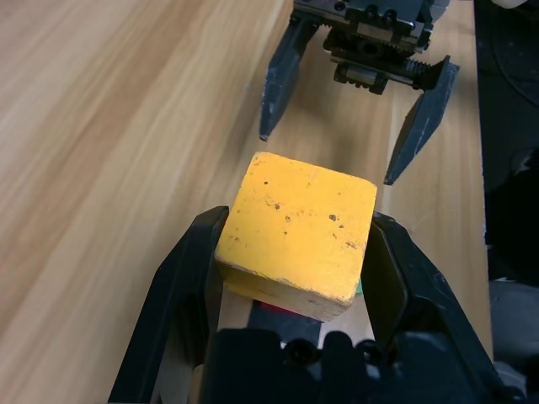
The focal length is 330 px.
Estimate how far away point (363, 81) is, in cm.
23.0
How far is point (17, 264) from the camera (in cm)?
21.8
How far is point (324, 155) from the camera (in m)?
0.29
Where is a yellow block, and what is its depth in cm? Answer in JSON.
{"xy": [290, 250], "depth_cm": 9.0}
